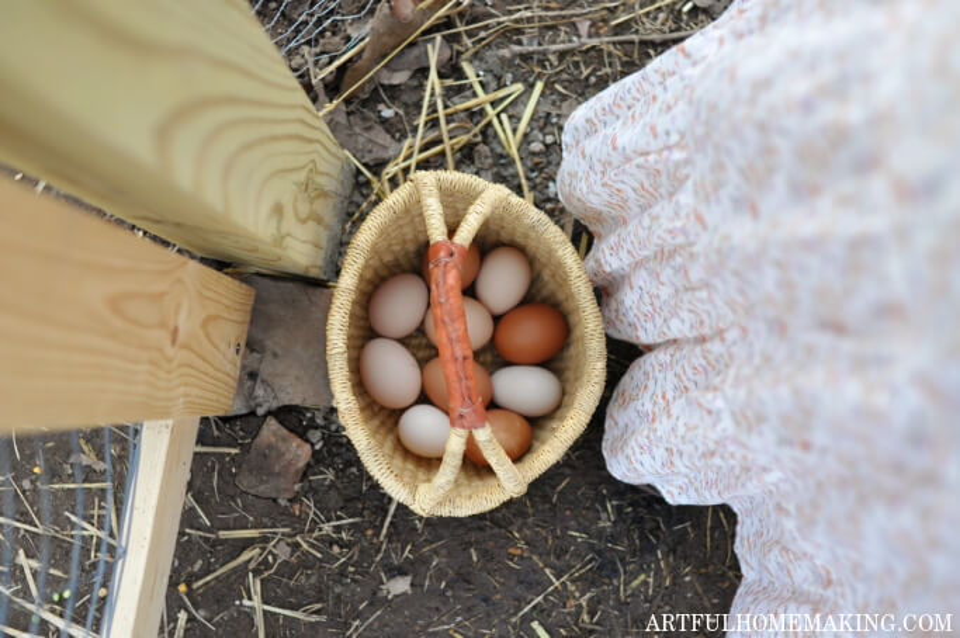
**Question:** Is the basket rim @ x=343, y=371 set back farther from the camera than the pile of eggs in basket @ x=503, y=332?
**Answer:** No

**Question:** Estimate the real-world distance between the basket rim @ x=343, y=371 and the brown egg @ x=530, y=333. Answer in millimetres. Leave out the unit.
**Answer:** 158

**Question:** camera to the brown egg @ x=530, y=333 distance pls
Answer in millimetres. Leave out the unit.
**Answer:** 586

**Question:** Is point x=139, y=63 at a shallower depth than the cream colored egg @ x=472, y=323?
**Answer:** Yes

**Question:** Find out if the small rock @ x=273, y=463 is farther than 1500 mm from the camera
**Answer:** No

**Question:** the depth at point x=831, y=408 in millimetres? Leave out the unit.
**Answer:** 329

**Question:** Depth of point x=201, y=519 from the viewer in millimetres? Leave out the unit.
**Answer:** 613

